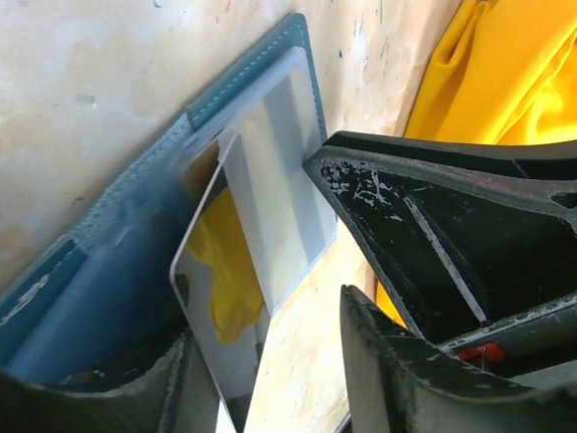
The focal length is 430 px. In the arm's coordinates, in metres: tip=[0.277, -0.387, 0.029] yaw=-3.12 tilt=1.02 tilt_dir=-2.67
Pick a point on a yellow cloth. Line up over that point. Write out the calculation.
Yellow cloth: at (536, 72)
Spot straight below the gripper: (257, 284)
Error right in the image ≈ 0.183 m
Error up in the image ≈ 0.058 m
Image right, in the arm's axes = (cos(yaw), sin(yaw)) = (cos(-3.12), sin(-3.12)) = (-1.000, -0.022)
Image up, in the arm's axes = (-sin(yaw), cos(yaw)) = (0.022, -1.000)
Move = error right · image right + error up · image up = 0.183 · (-1.000, -0.022) + 0.058 · (0.022, -1.000) = (-0.182, -0.062) m
Target = tip + move = (0.277, -0.387) + (-0.182, -0.062) = (0.095, -0.449) m
Distance to move = √((-0.182)² + (-0.062)²) = 0.192 m
Lined up already (within 0.02 m)? 0.192 ≥ 0.02, so no
